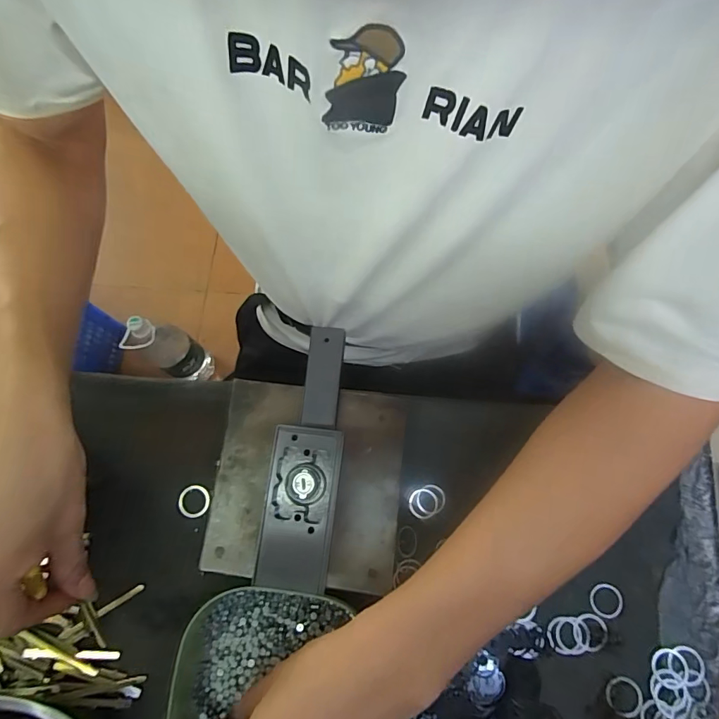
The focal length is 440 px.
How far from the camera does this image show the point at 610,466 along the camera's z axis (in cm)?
25.9

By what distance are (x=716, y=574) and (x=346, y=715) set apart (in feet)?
0.998

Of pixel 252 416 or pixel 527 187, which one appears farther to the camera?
pixel 252 416

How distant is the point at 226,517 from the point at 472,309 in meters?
0.268

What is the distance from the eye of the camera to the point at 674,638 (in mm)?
335

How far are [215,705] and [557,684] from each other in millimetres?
254

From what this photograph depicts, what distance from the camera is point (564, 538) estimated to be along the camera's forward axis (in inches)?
9.93

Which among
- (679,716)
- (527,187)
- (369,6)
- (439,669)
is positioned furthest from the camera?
(679,716)

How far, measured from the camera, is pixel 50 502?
284 mm

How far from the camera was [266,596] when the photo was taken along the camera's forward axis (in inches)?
13.48

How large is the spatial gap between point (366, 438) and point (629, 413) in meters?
0.184

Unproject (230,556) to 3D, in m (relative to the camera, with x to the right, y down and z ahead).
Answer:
(-0.100, 0.152, 0.344)

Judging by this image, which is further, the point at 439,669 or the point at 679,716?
the point at 679,716

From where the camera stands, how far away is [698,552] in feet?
1.135

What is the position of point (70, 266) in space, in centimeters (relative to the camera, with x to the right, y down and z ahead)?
(-22.7, -7.3, 35.0)

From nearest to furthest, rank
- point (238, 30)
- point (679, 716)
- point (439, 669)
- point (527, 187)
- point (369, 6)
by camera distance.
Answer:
point (369, 6) → point (238, 30) → point (439, 669) → point (527, 187) → point (679, 716)

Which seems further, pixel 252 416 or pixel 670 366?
pixel 252 416

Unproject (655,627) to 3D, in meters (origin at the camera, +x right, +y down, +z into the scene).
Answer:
(0.225, 0.204, 0.337)

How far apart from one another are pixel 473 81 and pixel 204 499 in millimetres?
352

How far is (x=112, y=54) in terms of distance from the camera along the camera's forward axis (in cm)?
24.9

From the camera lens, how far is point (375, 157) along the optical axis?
0.272 metres

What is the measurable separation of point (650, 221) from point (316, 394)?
0.813 feet

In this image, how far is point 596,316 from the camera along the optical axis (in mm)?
274
